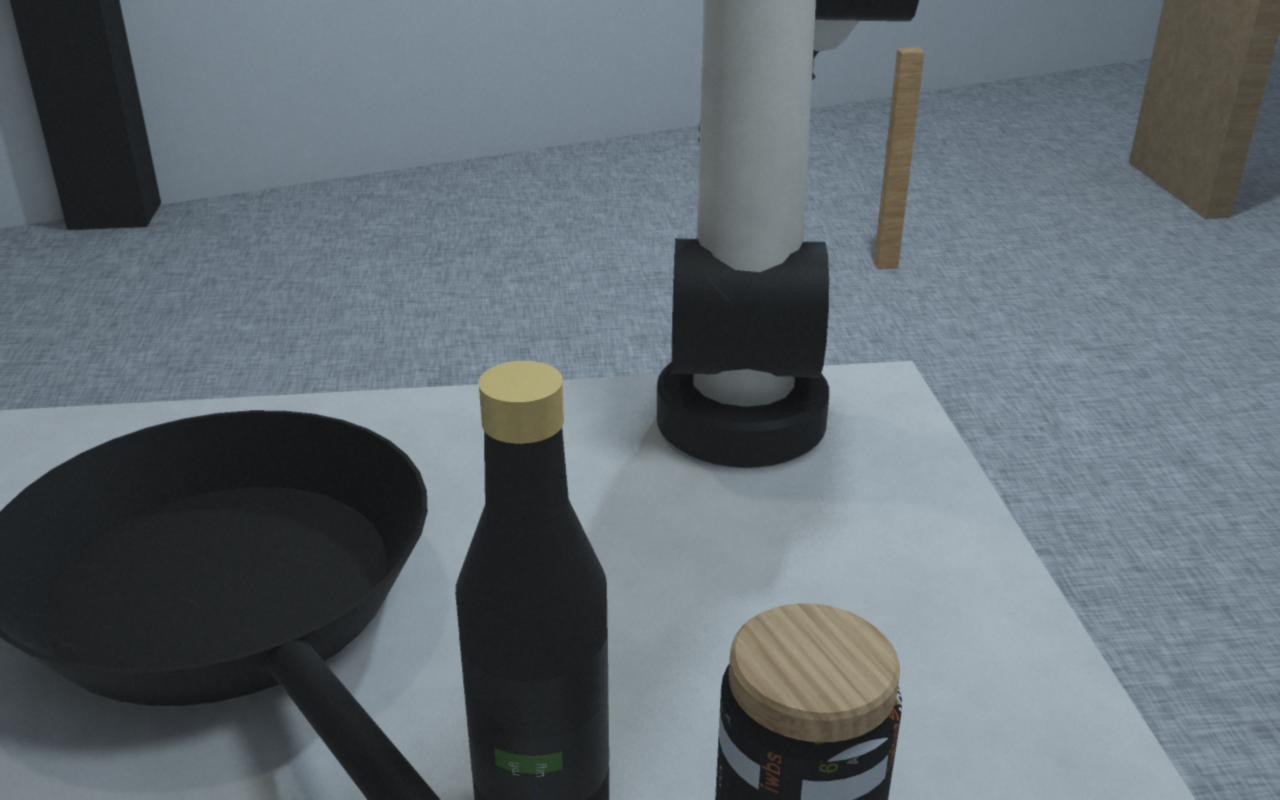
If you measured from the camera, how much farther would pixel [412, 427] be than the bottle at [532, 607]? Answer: 15.4 in
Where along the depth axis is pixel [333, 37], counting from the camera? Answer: 130.1 in
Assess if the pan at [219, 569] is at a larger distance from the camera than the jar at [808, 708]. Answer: Yes
